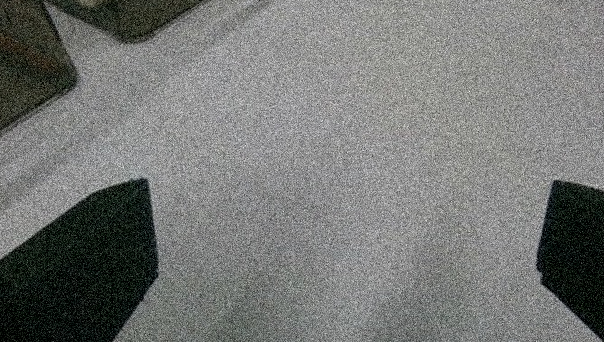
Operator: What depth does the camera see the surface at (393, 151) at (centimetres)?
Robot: about 16.4cm
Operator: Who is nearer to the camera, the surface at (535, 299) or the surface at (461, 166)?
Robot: the surface at (535, 299)
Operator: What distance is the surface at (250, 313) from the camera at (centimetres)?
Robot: about 12.3cm
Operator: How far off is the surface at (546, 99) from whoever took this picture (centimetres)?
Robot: about 18.9cm
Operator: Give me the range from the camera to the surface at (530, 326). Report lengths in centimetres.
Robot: about 12.4cm
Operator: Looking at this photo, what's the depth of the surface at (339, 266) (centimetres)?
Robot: about 13.3cm
